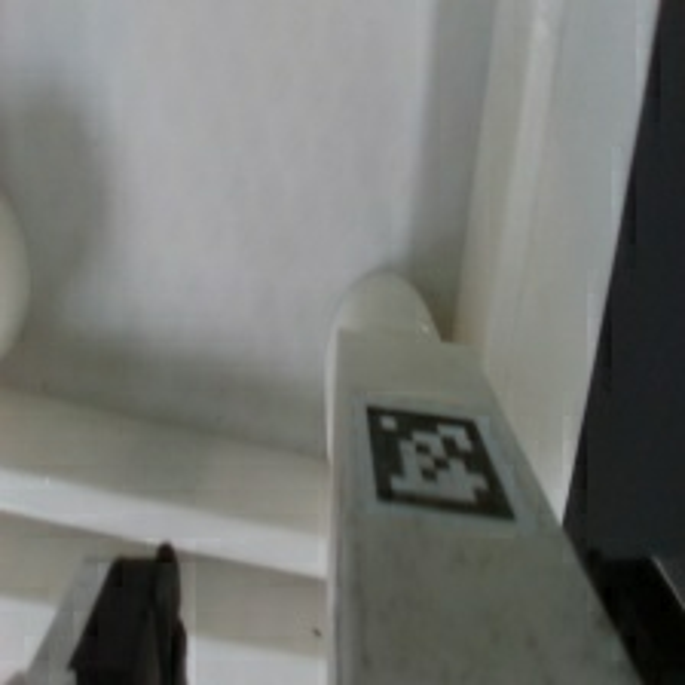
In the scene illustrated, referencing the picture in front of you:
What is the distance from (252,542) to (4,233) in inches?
3.14

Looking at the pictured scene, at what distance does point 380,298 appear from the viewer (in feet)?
0.439

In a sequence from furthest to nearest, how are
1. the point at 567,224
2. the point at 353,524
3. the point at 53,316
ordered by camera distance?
the point at 53,316 → the point at 567,224 → the point at 353,524

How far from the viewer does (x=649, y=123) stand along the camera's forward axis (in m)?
0.136

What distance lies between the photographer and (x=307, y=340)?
140 millimetres

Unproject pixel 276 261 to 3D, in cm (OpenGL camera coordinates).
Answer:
(-2.0, 1.2, -13.6)

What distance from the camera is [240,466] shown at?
0.137 m

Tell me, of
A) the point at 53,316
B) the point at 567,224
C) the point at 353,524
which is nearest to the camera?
the point at 353,524

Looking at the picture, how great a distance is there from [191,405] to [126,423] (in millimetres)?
18

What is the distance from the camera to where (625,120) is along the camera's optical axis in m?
0.108

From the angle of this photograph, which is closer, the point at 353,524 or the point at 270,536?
the point at 353,524

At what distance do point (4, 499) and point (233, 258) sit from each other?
2.57 inches

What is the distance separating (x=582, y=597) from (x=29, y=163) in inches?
5.46

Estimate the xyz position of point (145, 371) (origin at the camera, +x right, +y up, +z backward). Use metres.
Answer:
(-0.058, -0.006, -0.139)

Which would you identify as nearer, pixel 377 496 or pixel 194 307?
pixel 377 496

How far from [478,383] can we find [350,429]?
32 mm

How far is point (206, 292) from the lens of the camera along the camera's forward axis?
0.136 metres

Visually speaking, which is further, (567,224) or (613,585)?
(567,224)

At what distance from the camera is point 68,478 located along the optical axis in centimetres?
12.3

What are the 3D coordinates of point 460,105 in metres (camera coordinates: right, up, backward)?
(0.031, 0.035, -0.131)

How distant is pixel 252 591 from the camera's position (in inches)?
5.14

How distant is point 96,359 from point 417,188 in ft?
0.311

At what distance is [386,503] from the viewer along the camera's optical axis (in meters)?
0.070
